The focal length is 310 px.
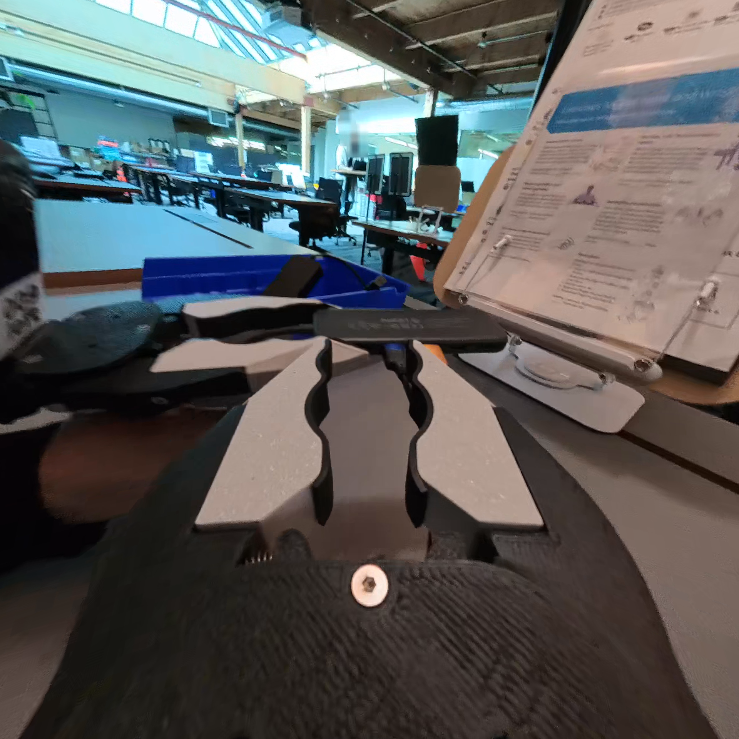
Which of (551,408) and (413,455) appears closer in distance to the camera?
(413,455)

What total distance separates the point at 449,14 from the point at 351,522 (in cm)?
745.3

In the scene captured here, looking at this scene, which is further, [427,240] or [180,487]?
[427,240]

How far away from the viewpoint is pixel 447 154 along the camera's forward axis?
1693mm

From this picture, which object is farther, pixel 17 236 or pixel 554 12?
pixel 554 12

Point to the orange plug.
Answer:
[438,351]

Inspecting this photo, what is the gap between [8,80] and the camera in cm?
460.2

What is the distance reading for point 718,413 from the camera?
1491mm

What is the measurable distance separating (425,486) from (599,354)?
30.7 cm

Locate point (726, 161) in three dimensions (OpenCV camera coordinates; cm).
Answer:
(32.2, -18.8, 28.0)

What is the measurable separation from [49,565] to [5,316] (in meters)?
0.148

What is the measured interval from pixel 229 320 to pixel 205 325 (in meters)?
0.013

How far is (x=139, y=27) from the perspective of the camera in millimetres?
4762

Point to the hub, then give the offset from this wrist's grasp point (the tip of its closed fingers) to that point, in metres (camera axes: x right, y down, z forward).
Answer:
(408,324), offset (0.023, -0.013, 0.033)

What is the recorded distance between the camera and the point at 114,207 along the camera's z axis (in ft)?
4.264

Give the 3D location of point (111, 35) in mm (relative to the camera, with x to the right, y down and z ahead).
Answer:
(-3852, -4991, 4635)

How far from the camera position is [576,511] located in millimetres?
65

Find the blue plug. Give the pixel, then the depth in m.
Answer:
(395, 354), 0.169 m

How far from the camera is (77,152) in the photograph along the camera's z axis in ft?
15.777

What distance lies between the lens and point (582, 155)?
0.354 metres
